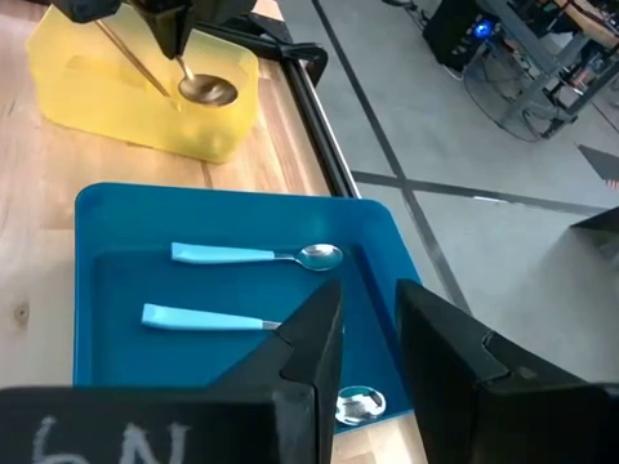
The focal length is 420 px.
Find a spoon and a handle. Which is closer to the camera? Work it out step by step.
Spoon: at (319, 257), depth ≈ 39.1 cm
Handle: at (187, 253), depth ≈ 33.4 cm
Depths: 33.4 < 39.1
Closer: handle
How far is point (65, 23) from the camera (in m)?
0.37
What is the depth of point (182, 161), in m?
0.41
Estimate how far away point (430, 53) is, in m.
3.34
